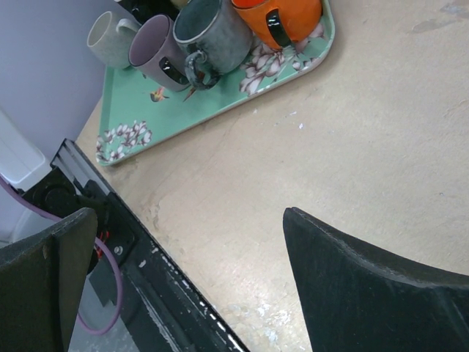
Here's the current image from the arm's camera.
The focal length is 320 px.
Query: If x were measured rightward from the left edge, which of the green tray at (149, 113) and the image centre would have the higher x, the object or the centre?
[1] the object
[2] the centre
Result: [2] the centre
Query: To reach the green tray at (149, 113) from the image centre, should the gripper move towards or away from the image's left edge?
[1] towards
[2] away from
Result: [1] towards
